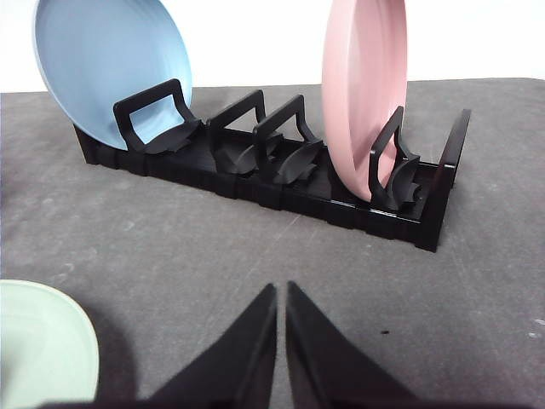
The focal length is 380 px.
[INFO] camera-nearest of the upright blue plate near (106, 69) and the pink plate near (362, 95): The pink plate
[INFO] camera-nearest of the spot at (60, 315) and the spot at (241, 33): The spot at (60, 315)
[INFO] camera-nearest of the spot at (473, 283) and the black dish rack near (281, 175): The spot at (473, 283)
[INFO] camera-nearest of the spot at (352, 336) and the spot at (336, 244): The spot at (352, 336)
